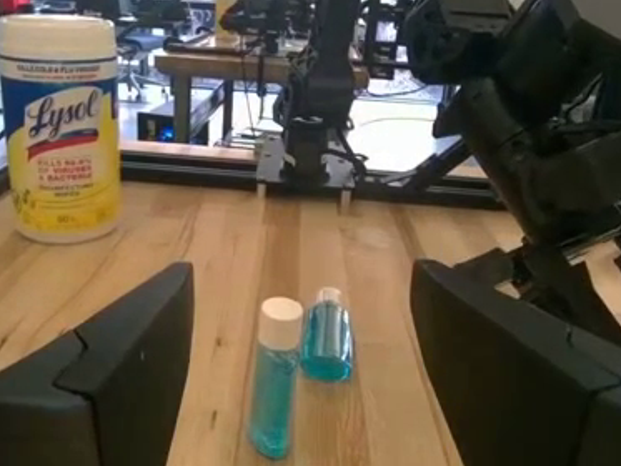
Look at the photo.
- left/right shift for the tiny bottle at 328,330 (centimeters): right by 4
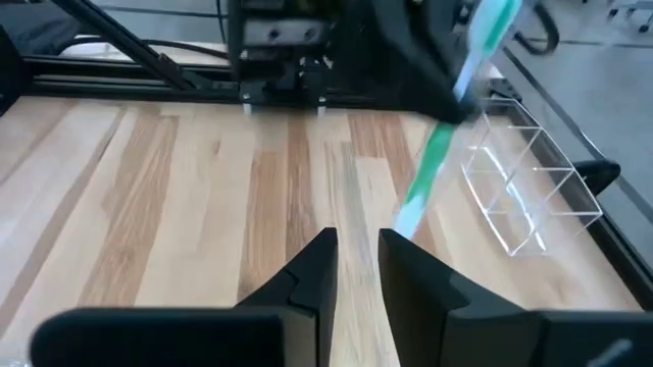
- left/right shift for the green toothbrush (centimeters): right by 6
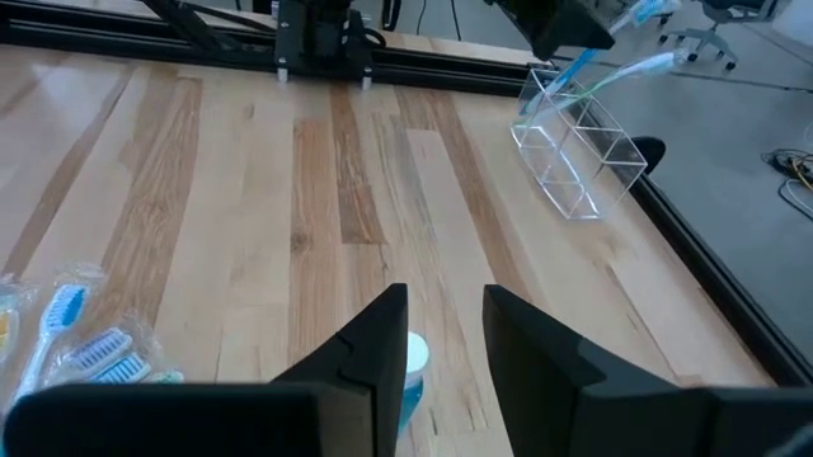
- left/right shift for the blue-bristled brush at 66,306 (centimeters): left by 21
